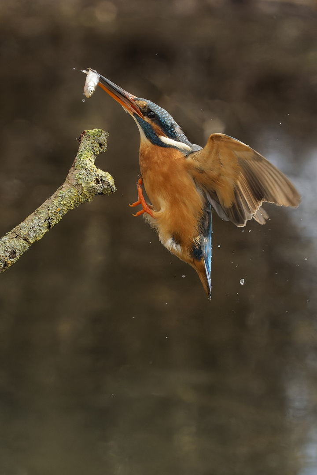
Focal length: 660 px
Estimate how far from the lens the kingfisher is.
Answer: 16.9 inches.
